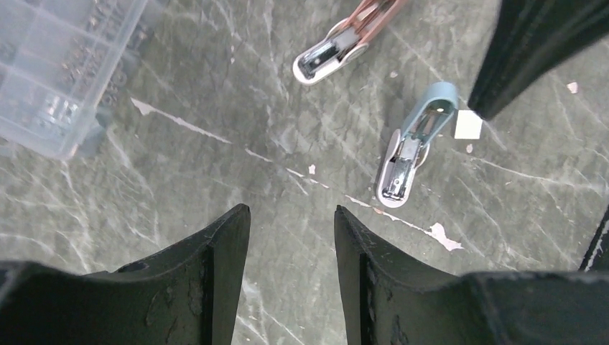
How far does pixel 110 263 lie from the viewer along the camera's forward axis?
0.282 m

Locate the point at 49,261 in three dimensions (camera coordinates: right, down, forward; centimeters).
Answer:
(-23.5, 8.0, 28.3)

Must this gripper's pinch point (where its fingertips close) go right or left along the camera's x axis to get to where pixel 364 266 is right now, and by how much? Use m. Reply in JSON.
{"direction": "right", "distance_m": 0.022}

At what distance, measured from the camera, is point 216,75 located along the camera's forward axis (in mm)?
280

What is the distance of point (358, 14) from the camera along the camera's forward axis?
24.6 cm

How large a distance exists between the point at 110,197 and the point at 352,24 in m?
0.262

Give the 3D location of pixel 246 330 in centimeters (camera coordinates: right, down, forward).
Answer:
(-5.2, 14.2, 28.0)

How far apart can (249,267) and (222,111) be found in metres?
0.143

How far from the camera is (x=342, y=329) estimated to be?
10.98 inches

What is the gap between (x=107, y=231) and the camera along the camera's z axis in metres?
0.282

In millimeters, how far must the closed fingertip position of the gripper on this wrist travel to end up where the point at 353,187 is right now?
139

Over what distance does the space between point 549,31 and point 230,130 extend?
0.757 ft

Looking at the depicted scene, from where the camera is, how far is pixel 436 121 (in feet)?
0.753

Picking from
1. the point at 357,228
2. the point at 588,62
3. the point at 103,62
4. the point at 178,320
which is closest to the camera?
the point at 178,320

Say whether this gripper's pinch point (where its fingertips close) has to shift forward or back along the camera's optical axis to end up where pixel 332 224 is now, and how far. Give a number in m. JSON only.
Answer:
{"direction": "forward", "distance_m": 0.129}

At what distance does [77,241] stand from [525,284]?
1.130 ft

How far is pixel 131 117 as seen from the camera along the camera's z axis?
0.281m

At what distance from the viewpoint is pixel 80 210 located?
28.2 cm

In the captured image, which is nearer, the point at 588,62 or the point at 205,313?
the point at 205,313

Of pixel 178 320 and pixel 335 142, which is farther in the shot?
pixel 335 142

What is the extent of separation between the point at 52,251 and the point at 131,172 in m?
0.104

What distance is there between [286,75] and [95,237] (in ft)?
0.751

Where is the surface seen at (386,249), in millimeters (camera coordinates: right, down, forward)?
(24, 22, 92)

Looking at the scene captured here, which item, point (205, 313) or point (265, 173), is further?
point (265, 173)

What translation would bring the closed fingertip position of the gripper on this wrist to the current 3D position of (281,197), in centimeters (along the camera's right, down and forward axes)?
(-1.4, 0.3, 13.0)

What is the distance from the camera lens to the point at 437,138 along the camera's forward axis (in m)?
0.277

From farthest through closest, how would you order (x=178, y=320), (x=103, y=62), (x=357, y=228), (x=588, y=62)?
(x=588, y=62) → (x=103, y=62) → (x=357, y=228) → (x=178, y=320)
